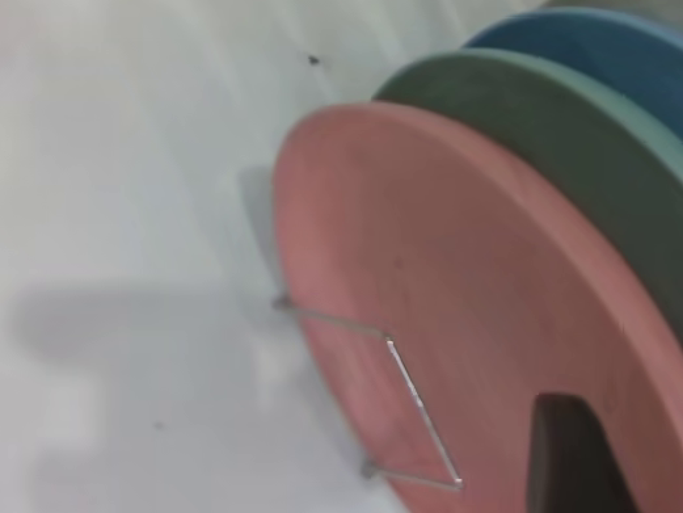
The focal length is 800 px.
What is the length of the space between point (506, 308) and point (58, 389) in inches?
7.52

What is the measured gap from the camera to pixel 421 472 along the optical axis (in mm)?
311

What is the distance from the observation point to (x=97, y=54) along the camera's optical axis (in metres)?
0.333

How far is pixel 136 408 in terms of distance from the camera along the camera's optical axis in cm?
32.9

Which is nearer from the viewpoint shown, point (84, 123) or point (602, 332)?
point (602, 332)

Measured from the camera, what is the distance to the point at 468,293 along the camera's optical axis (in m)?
0.229

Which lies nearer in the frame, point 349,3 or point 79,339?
point 79,339

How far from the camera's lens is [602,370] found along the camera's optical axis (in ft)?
0.631

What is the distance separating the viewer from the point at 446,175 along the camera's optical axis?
0.687 ft

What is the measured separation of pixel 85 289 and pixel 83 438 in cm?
5.9

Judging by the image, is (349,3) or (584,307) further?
(349,3)

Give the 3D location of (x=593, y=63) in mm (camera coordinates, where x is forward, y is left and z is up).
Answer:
(227, -72, 55)

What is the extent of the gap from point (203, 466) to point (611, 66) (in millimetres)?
225

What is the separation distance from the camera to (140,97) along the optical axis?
338 millimetres

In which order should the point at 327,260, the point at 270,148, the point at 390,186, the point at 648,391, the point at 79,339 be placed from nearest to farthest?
1. the point at 648,391
2. the point at 390,186
3. the point at 327,260
4. the point at 79,339
5. the point at 270,148

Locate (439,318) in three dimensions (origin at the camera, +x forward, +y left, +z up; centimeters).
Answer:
(24.9, -3.1, -1.9)

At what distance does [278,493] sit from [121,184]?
0.483 feet

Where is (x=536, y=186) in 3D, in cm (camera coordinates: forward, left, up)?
(19.7, -4.8, 1.7)

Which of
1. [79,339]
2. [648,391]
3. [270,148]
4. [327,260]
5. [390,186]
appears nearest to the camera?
[648,391]

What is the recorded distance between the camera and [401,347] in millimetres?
281

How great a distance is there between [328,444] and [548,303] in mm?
181

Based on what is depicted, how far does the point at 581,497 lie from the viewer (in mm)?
93

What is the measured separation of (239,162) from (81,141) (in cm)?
6.5
